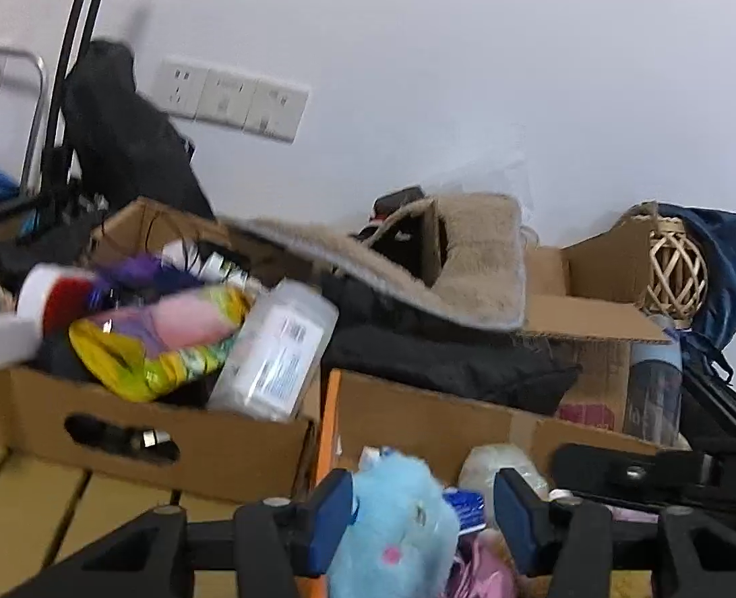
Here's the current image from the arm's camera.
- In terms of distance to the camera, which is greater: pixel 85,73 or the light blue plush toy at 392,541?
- pixel 85,73
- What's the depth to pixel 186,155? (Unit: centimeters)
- 61.7 cm
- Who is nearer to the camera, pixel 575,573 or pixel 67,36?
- pixel 575,573
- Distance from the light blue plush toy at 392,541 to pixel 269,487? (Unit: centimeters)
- 11.7 cm
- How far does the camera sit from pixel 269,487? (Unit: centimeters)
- 27.9 cm
